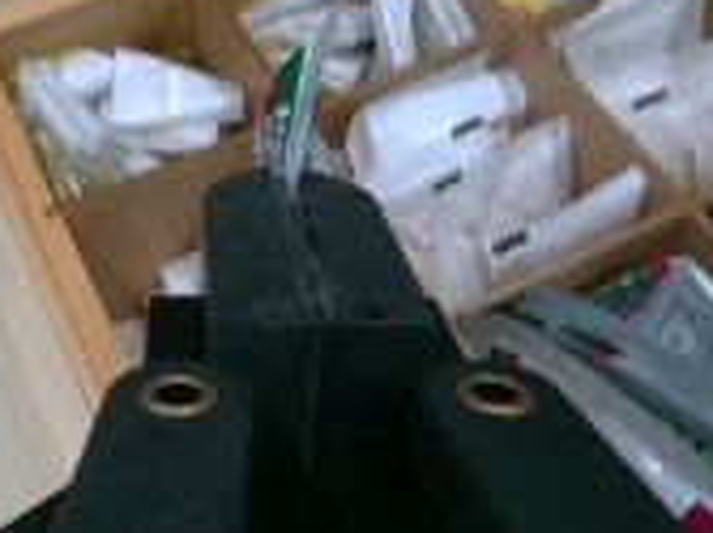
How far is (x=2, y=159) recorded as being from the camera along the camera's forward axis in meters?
0.231

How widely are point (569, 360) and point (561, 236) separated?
0.034 meters

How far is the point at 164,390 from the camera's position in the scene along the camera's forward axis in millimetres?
73

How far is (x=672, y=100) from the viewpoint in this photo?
27.1cm

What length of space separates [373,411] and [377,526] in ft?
0.036

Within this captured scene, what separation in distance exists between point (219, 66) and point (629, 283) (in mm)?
133

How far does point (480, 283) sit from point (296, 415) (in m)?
0.144

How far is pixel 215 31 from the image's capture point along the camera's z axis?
273mm

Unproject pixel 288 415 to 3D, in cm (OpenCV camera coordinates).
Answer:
(-0.6, 1.3, 8.3)

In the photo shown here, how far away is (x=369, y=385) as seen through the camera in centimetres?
8.1

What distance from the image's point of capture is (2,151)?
0.233 m

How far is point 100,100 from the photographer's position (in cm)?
27.4

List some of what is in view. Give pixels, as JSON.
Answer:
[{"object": "thin tea packet", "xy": [288, 112]}]

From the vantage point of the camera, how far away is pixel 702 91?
277 mm

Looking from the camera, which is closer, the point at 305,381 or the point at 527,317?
the point at 305,381

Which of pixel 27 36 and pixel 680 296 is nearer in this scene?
pixel 680 296

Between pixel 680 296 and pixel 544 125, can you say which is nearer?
pixel 680 296

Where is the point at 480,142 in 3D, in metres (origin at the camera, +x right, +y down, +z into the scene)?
(0.033, -0.034, 0.262)
